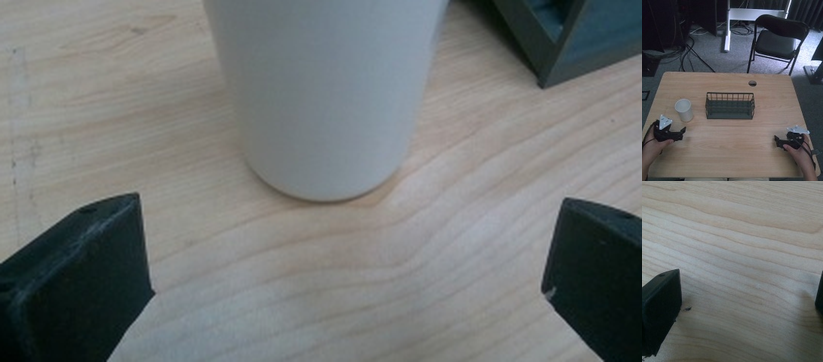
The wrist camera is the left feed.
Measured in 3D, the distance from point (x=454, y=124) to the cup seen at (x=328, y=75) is 9.3 cm.
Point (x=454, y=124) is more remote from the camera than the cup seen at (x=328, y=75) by 7.4 cm.
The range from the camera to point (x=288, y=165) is 14.4 cm.
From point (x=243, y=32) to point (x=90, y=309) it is 7.4 cm.
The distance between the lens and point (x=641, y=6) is 20.6 cm.
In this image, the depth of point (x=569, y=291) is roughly 8.5 cm.
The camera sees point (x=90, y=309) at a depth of 6.9 cm.
